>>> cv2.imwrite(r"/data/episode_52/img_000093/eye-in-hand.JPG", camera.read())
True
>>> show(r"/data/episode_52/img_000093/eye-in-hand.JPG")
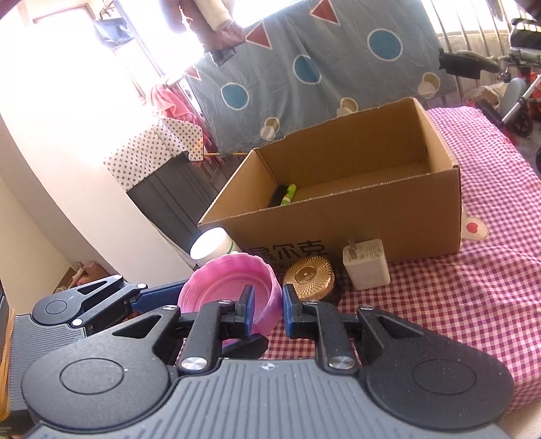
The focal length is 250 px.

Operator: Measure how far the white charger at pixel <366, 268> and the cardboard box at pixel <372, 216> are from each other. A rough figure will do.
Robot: ~5 centimeters
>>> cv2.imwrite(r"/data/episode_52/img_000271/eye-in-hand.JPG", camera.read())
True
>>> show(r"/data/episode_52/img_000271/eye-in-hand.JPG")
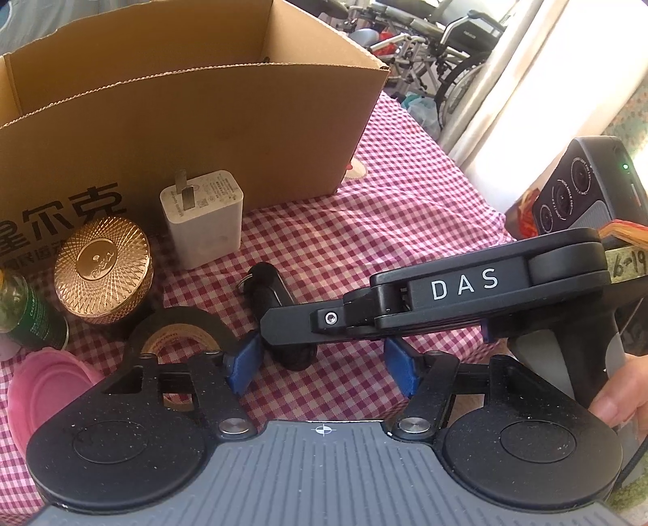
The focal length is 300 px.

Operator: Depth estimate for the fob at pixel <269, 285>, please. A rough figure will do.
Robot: ~16 centimeters
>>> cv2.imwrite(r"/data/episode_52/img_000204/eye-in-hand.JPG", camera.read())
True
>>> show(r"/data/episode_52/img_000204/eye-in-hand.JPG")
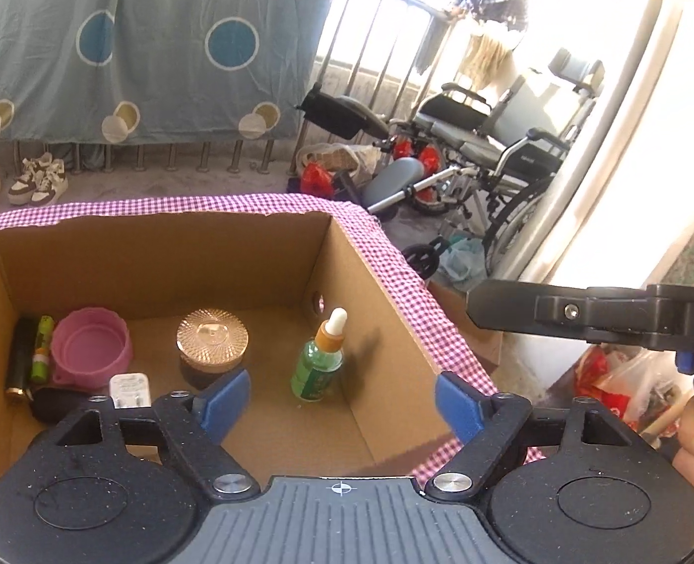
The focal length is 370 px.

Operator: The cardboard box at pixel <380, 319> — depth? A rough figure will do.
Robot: ~29 centimeters
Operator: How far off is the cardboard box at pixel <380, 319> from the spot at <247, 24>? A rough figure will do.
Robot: ~135 centimeters
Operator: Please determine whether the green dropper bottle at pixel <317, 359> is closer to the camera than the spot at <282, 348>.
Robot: yep
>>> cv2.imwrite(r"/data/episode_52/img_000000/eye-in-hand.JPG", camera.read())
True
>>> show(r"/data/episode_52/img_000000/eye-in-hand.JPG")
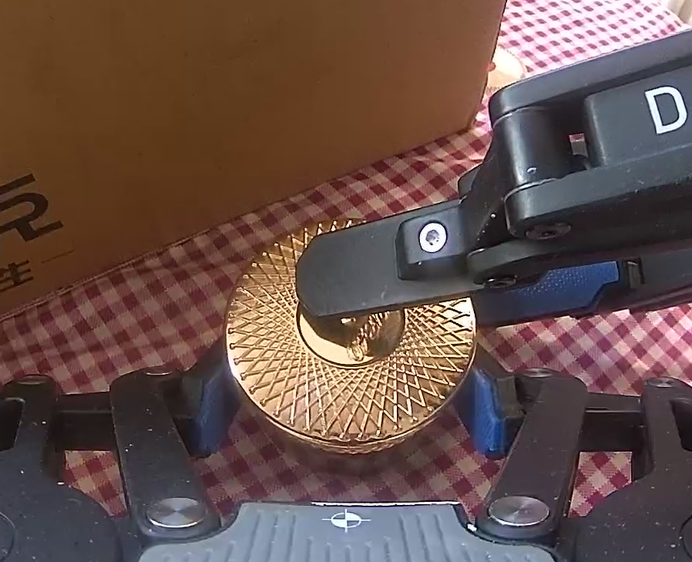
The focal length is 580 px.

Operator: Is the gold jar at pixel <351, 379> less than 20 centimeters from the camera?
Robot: yep
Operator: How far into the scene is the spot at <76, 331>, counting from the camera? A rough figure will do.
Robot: ~17 centimeters
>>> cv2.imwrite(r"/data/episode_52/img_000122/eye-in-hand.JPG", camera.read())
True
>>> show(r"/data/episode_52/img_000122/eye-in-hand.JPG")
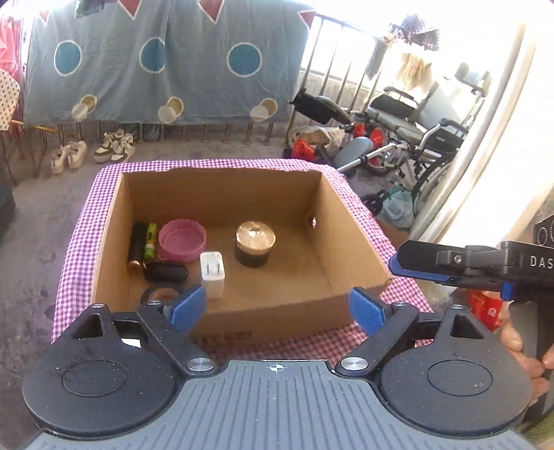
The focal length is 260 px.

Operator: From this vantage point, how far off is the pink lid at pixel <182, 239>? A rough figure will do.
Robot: ~37 centimeters
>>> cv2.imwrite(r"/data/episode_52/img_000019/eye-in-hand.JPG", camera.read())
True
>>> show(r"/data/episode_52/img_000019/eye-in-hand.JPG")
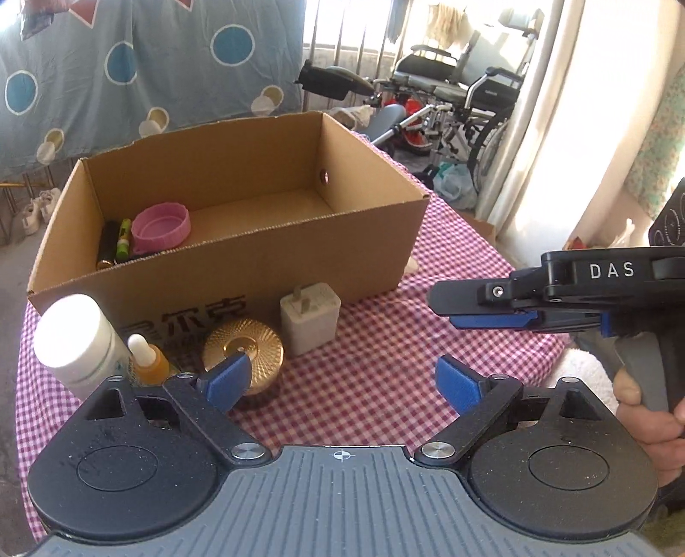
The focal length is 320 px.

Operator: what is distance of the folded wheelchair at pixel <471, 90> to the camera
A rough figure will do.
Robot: ~99 centimeters
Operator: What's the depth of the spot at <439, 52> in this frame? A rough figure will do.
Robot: ~128 centimeters
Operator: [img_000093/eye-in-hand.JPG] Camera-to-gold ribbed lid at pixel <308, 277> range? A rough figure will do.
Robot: ~26 centimeters
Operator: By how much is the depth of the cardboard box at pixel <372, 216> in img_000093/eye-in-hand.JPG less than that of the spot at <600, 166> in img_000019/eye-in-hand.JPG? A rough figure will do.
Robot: 52 centimeters
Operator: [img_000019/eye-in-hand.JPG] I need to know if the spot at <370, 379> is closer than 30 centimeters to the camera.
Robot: yep
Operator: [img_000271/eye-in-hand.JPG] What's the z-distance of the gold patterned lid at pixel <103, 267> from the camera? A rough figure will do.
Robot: ~12 centimeters
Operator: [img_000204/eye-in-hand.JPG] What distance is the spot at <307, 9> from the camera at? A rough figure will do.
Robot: ~116 centimeters
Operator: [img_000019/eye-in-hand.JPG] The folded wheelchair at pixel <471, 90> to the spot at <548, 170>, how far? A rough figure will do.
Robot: ~42 centimeters
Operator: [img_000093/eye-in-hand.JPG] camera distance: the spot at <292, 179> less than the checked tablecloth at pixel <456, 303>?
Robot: nope
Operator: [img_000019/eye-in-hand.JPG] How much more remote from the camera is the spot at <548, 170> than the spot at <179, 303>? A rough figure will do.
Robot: ~73 centimeters
